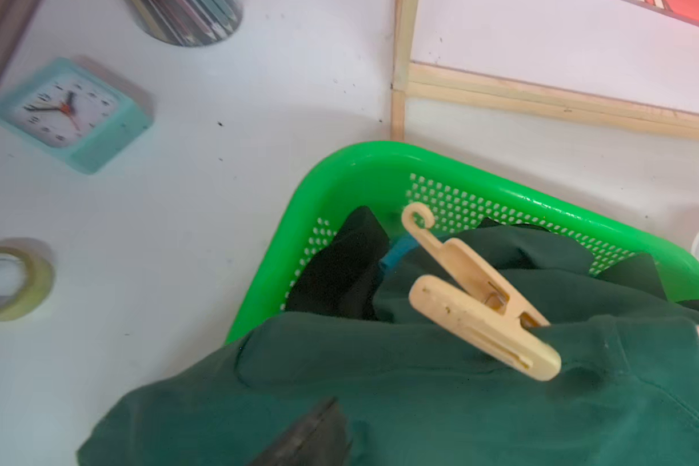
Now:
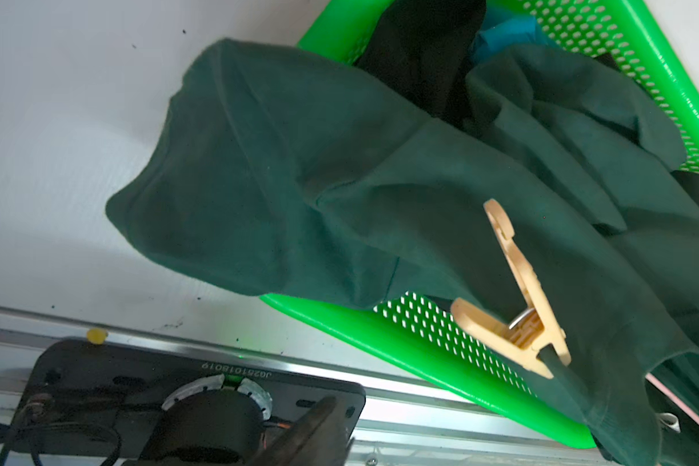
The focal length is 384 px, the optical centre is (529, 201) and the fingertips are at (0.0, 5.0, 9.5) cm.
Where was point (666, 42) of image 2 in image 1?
[529, 188]
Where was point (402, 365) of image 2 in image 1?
out of view
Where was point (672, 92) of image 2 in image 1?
[555, 215]
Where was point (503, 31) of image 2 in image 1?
[396, 249]
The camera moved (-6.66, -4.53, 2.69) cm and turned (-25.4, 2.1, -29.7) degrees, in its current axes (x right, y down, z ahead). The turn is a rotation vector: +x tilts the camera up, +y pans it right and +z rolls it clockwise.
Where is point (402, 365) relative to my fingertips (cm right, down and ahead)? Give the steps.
In image 1: out of view, so can't triangulate
Depth by eye ≈ 23.5 cm
Right of the camera ≈ -7.8 cm
Down from the camera ≈ 9.4 cm
Offset = (right, down, depth) − fingertips = (-7.8, 9.4, 23.5) − (0.0, 5.0, 9.5) = (-7.8, 4.4, 14.0) cm
Between the fingers? no
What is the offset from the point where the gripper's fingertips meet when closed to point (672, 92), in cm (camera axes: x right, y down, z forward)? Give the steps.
In image 1: (555, 215)
Lens distortion: small
Without the rotation = (555, 215) rotated by (25.4, -2.1, 29.7) degrees = (578, 53)
Disparity in x = 578 − 672 = -94 px
Pixels from centre = 578 − 529 = 49 px
Depth = (focal length × move right − pixels from centre × move ahead) ÷ disparity = (384 × (-6.66) − 49 × 2.69) ÷ (-94) = (-2557.44 − 131.81) ÷ (-94) = -2689.25 ÷ (-94) = 28.6 cm
Right of the camera ≈ 10.7 cm
Down from the camera ≈ -7.6 cm
Offset = (right, down, depth) − fingertips = (10.7, -7.6, 28.6) − (0.0, 5.0, 9.5) = (10.7, -12.6, 19.1) cm
Between the fingers? no
